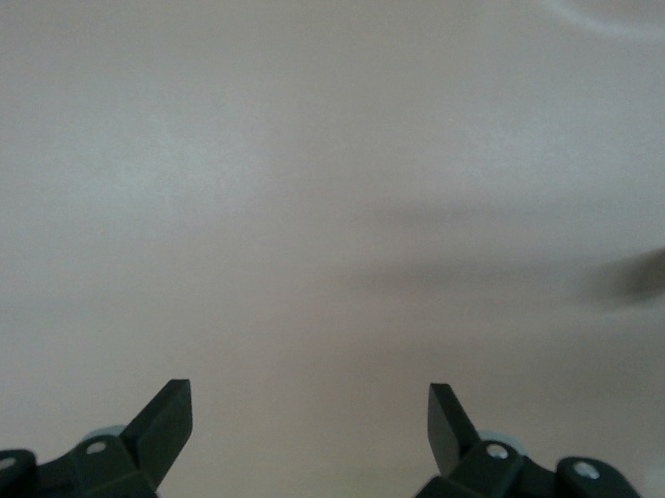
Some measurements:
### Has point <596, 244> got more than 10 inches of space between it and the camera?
yes

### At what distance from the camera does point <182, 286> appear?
600 millimeters

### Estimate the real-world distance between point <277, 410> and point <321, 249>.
270 millimeters

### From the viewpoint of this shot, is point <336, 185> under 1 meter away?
yes

